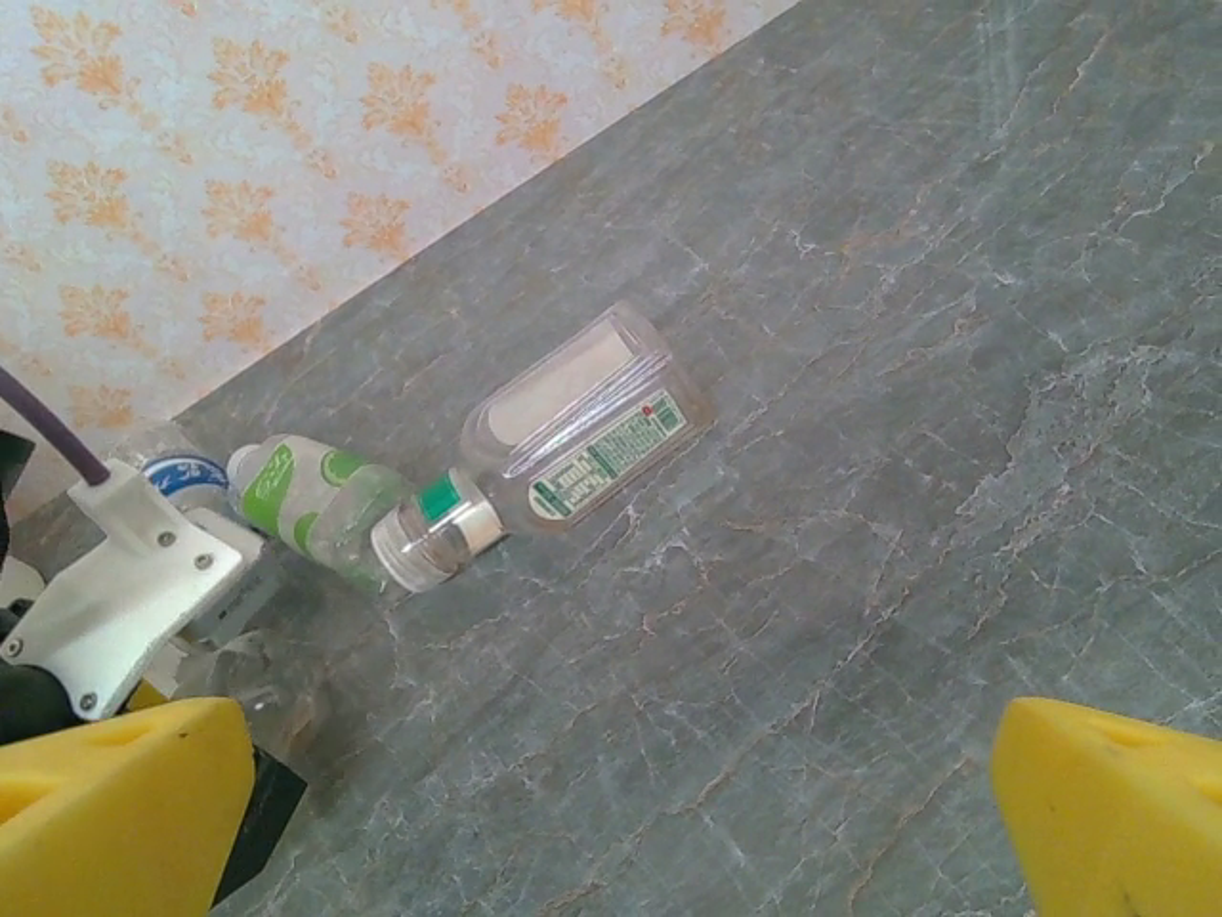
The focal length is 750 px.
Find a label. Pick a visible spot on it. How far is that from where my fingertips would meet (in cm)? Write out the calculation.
Where the fingertips would meet: at (621, 733), depth ≈ 9.3 cm
Label: at (579, 478), depth ≈ 32.7 cm
Forward = object depth - fingertip depth = 32.7 - 9.3 = 23.4 cm
Right of the fingertips ≈ -1.8 cm
Down from the fingertips ≈ -2.4 cm
Distance = √(forward² + right² + down²) = √(23.4² + (-1.8)² + (-2.4)²) = 23.6 cm
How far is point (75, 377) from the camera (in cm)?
59.5
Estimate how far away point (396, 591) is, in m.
0.386
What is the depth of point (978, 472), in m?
0.279
